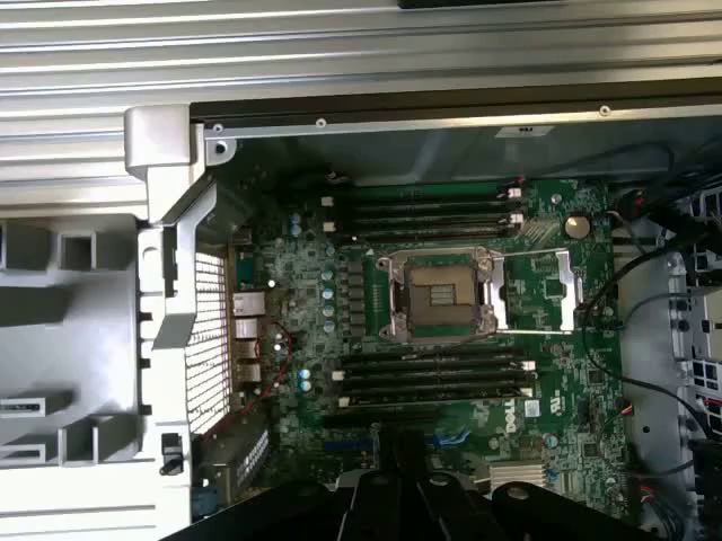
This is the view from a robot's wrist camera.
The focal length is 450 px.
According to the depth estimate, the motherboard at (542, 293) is 36.2 cm from the camera.
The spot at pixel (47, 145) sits 38.5 cm from the camera.
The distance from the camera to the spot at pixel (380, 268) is 36.1 cm.
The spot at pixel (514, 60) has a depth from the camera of 39.0 cm.
